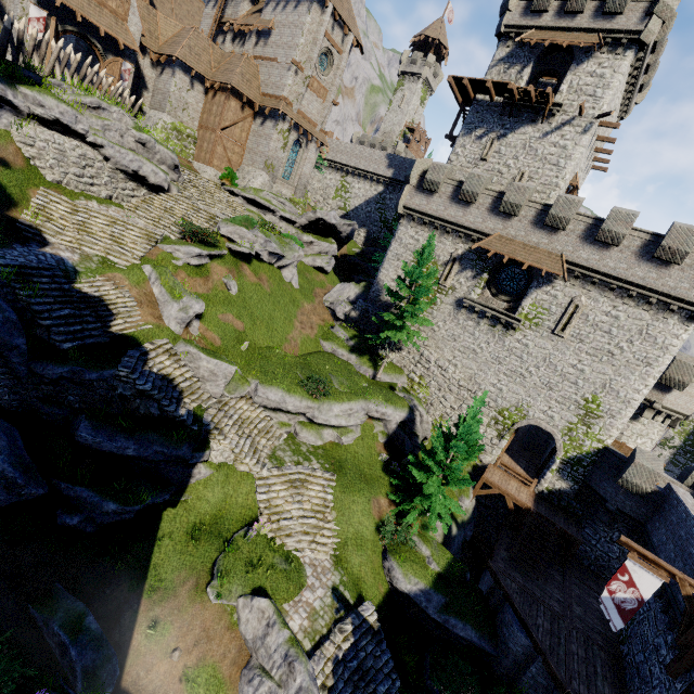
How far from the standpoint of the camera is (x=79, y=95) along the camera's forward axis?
1870 centimetres

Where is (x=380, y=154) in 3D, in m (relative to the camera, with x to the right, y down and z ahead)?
(4.05, -23.59, 42.53)

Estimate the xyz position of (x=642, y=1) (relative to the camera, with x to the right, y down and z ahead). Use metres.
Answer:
(19.96, -23.33, 23.44)

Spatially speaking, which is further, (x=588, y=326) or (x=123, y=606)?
(x=588, y=326)

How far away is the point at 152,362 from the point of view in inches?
617

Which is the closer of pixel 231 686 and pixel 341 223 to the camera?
pixel 231 686

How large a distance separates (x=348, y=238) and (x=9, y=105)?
26.0 metres

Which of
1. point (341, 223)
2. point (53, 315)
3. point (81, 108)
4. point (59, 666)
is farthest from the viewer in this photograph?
point (341, 223)

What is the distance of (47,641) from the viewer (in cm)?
1029

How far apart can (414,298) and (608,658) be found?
21.4 metres

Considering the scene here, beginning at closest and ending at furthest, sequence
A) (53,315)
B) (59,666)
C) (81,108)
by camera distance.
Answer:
(59,666) < (53,315) < (81,108)

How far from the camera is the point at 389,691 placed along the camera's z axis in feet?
44.1

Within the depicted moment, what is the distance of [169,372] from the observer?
53.1ft

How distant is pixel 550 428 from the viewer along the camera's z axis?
22844 millimetres

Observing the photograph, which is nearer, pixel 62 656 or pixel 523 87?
pixel 62 656

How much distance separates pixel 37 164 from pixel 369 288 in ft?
73.0

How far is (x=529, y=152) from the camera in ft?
91.0

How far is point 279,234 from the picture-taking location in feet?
102

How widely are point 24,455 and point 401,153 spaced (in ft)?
218

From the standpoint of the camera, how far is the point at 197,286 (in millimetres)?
20422

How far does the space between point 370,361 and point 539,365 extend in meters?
11.5

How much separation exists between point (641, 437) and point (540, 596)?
14.8 metres

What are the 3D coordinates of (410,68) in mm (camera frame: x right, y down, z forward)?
(11614, -50924, 63531)
